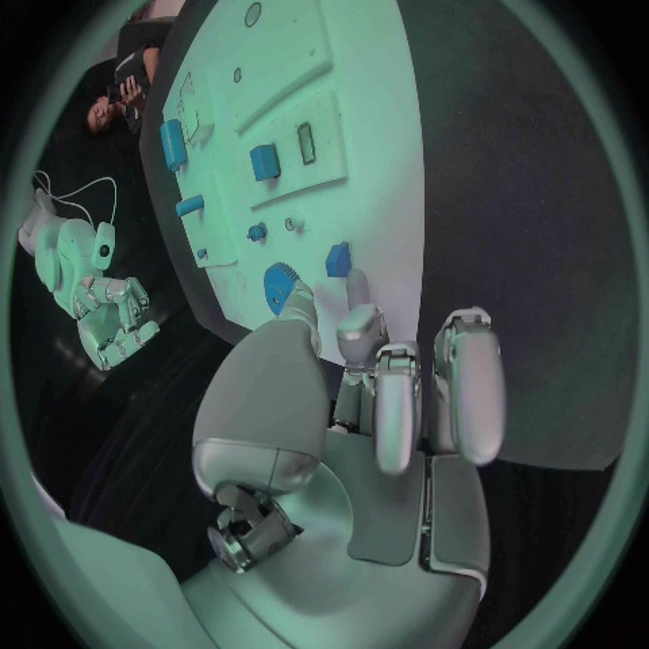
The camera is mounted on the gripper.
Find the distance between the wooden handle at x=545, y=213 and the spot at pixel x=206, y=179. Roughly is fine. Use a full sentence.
I can't find the wooden handle in this picture.
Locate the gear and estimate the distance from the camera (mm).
x=280, y=285, 188 mm
